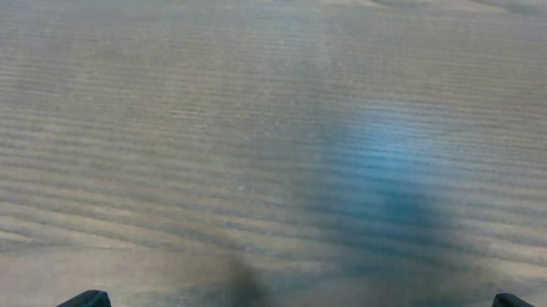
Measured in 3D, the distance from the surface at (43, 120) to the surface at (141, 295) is 12.1 centimeters.
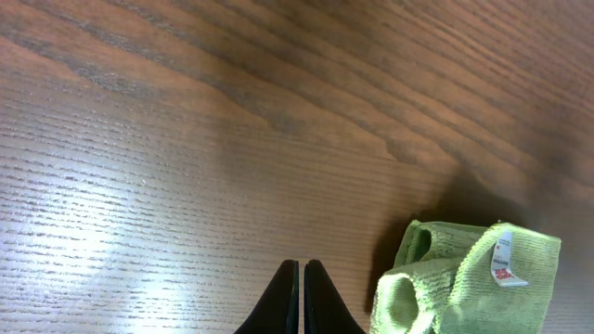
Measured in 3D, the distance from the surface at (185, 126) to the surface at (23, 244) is 9.4 centimeters.
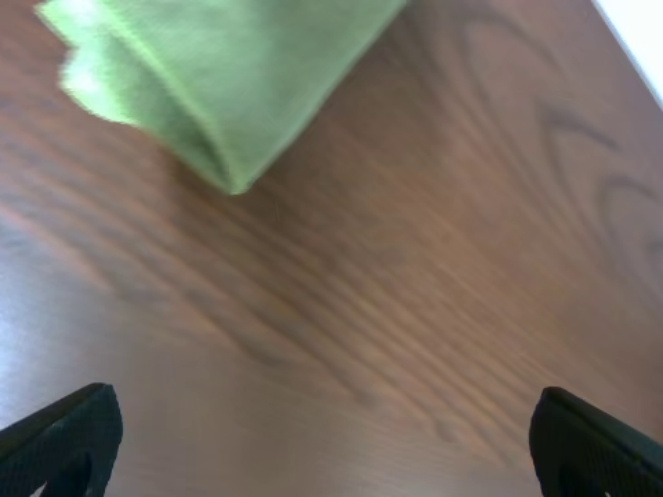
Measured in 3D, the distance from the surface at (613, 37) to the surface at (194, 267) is 37.1 centimeters.
